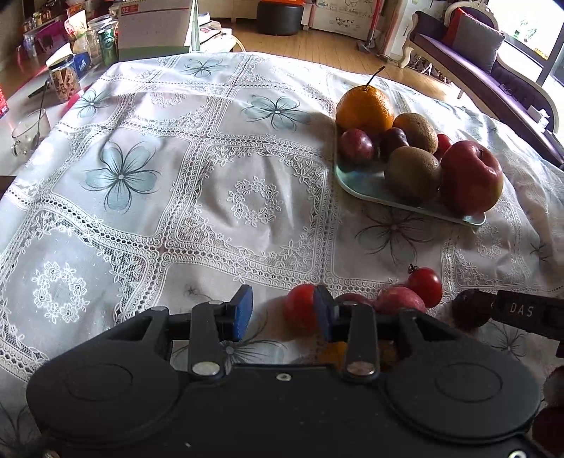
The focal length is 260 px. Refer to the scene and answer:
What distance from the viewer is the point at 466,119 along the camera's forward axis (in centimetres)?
51.1

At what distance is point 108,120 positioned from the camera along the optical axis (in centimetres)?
24.2

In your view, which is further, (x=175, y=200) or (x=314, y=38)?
(x=314, y=38)

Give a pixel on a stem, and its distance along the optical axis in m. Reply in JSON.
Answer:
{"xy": [412, 268], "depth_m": 0.218}

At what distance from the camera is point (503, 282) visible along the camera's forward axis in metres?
0.213

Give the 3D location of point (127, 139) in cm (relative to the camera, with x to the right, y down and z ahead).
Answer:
(-16.4, -9.4, 22.6)

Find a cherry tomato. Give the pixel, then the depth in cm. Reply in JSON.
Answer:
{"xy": [299, 311], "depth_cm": 17.0}

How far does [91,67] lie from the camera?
1.933 feet

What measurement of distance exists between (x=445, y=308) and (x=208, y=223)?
0.222m

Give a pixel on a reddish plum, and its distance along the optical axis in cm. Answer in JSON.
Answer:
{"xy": [400, 300], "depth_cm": 17.5}

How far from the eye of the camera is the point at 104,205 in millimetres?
192

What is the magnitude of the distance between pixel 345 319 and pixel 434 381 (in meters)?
0.053

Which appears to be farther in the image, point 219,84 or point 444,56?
point 444,56

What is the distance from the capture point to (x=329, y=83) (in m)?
0.374

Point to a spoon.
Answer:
[38,127]

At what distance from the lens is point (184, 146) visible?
23.6 cm

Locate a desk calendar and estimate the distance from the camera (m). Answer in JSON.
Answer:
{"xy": [154, 26], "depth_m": 0.490}

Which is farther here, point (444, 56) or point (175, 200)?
point (444, 56)

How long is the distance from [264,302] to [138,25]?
0.804 metres

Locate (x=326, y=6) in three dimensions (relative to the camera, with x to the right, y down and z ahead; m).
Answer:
(0.391, -2.122, 1.811)

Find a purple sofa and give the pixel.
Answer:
(497, 68)

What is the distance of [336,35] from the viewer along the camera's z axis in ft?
6.663

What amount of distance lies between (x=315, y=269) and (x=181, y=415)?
17.9cm
